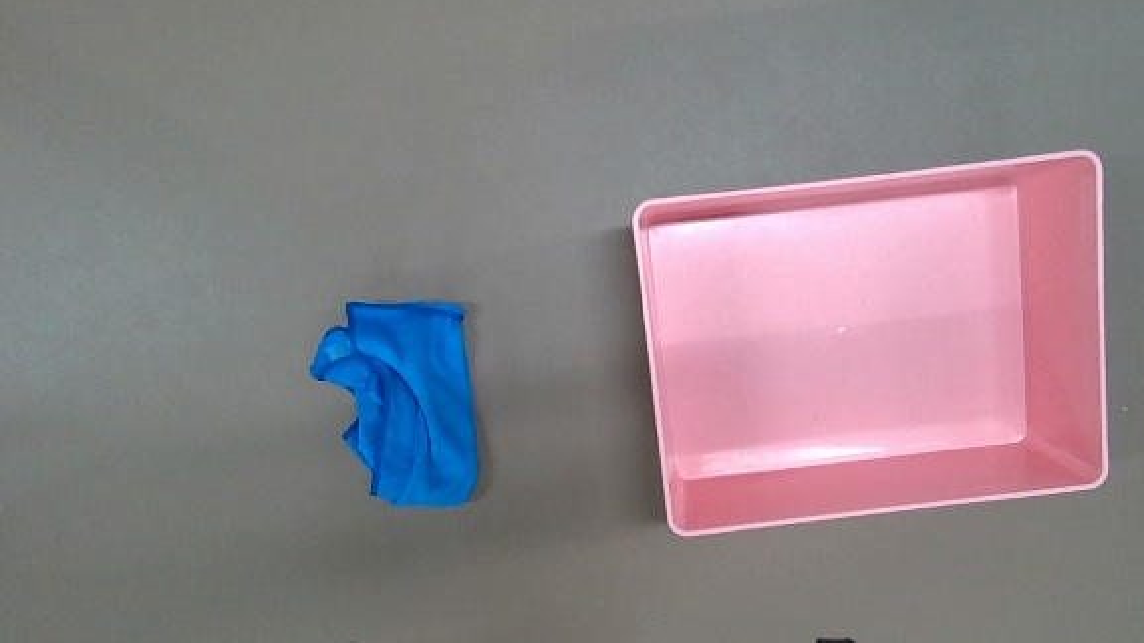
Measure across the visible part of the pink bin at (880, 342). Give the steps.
Real size ≈ 33.5 cm
Edge pixels: (652, 370), (1102, 317)
Size in pixels = √((1102 − 652)² + (370 − 317)²) = 453 px
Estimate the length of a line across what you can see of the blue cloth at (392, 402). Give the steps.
Real size ≈ 16.5 cm
Edge pixels: (383, 305), (403, 504)
Size in pixels = √((403 − 383)² + (504 − 305)²) = 200 px
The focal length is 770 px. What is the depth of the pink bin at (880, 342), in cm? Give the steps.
Distance = focal length × real size ÷ size in pixels = 770 × 33.5 ÷ 453 = 56.9 cm
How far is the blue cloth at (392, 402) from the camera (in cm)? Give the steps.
Distance = focal length × real size ÷ size in pixels = 770 × 16.5 ÷ 200 = 63.5 cm
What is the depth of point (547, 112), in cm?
60.6
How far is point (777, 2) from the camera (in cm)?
58.9
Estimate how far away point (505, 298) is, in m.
0.633
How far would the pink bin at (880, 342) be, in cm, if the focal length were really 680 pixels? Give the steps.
Distance = focal length × real size ÷ size in pixels = 680 × 33.5 ÷ 453 = 50.3 cm
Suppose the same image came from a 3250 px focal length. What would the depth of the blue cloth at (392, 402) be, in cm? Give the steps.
Distance = focal length × real size ÷ size in pixels = 3250 × 16.5 ÷ 200 = 268.1 cm
